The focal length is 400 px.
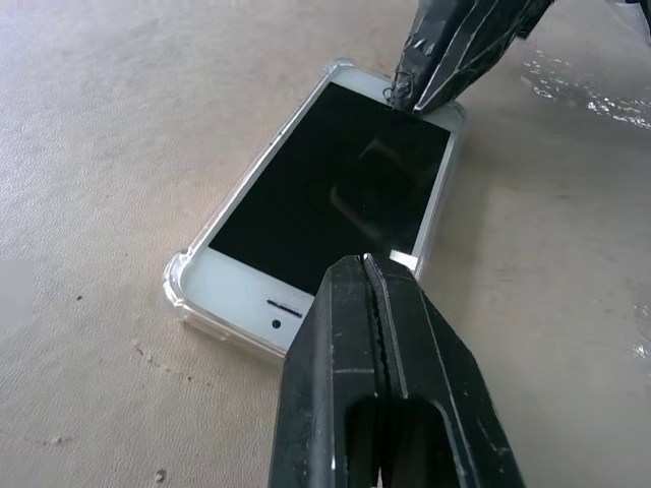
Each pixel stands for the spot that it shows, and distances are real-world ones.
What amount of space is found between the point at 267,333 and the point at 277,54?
13.4cm

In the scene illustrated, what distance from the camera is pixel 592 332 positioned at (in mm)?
120

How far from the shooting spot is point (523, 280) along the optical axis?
12.7 centimetres

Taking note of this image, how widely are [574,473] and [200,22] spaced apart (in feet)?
0.70

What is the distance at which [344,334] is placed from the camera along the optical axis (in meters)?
0.06

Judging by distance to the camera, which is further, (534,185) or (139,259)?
(534,185)

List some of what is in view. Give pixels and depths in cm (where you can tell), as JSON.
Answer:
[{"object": "clear plastic phone case", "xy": [178, 292]}, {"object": "white smartphone", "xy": [332, 192], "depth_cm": 13.3}]

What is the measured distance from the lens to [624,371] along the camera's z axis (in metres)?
0.11

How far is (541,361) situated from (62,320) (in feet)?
0.42

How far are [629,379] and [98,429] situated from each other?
0.456ft

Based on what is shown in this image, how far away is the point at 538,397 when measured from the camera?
0.344 feet

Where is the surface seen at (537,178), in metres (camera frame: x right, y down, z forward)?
(0.084, -0.026, 0.158)

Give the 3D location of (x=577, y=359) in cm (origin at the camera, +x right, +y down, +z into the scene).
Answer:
(7.2, 3.3, 11.4)

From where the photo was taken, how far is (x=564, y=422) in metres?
0.10

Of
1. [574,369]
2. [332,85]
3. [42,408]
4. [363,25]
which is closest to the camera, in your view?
[42,408]

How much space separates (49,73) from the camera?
0.15 meters

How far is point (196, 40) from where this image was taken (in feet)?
0.57

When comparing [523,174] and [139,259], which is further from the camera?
[523,174]
